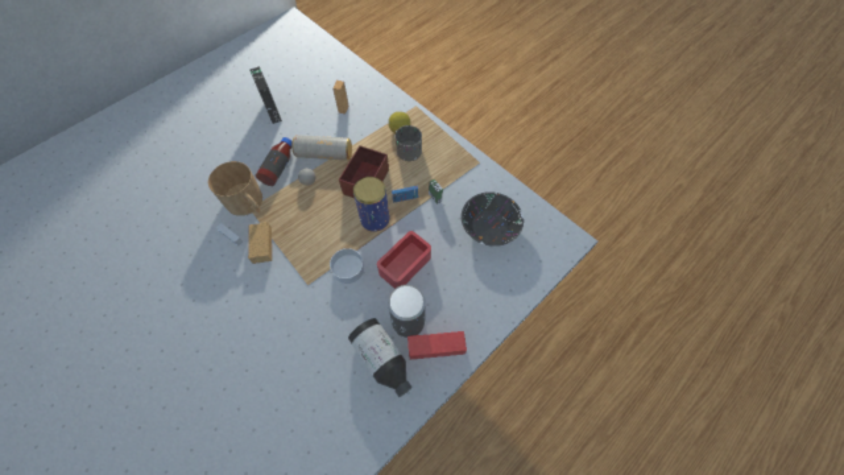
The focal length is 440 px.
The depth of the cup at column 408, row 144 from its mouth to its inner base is 5.4 cm.
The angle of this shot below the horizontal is 62 degrees.
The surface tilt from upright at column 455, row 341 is 90 degrees.
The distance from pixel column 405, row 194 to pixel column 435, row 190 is 7.2 cm.
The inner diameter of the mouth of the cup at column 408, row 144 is 6.2 cm.
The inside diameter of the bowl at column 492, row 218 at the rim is 12.6 cm.
